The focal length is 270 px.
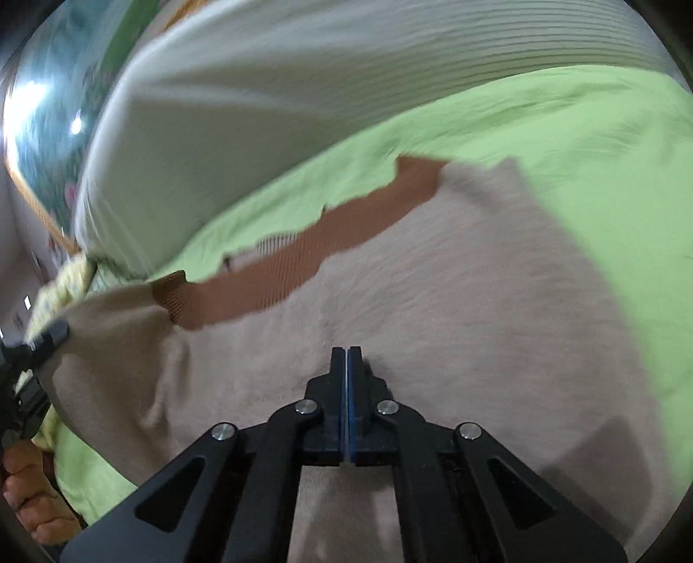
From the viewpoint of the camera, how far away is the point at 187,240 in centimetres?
44.3

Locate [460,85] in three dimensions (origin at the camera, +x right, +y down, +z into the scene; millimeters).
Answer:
(137, -238, 226)

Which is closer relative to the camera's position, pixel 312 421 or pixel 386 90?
pixel 312 421

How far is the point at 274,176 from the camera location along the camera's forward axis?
34.9 cm

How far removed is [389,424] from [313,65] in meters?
0.346

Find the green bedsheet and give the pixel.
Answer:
[607,143]

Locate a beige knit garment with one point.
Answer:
(455,303)

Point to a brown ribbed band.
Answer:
[303,256]

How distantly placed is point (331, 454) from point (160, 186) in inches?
18.60

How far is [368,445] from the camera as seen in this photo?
0.227 feet

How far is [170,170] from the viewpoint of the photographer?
0.330 metres

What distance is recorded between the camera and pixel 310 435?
2.87 inches

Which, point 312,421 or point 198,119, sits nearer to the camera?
point 312,421

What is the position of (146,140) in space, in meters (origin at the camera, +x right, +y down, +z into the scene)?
(-0.313, -0.229, 0.282)

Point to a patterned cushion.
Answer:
[65, 282]

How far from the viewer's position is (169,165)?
1.057 feet

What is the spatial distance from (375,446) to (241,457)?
0.040 meters

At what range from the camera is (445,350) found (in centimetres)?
12.0

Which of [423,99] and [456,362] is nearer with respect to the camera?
[456,362]

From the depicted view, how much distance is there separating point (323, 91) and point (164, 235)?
1.307 ft

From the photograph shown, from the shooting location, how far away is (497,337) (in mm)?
109
